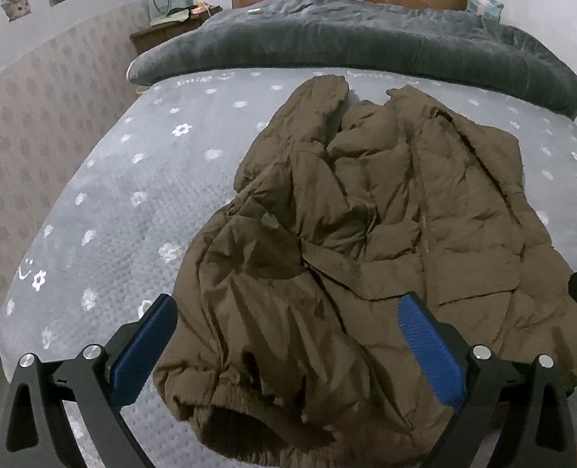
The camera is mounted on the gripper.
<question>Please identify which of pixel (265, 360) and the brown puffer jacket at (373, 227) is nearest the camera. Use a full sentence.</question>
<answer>From the camera's viewpoint, the closer of pixel (265, 360) and the brown puffer jacket at (373, 227) is pixel (265, 360).</answer>
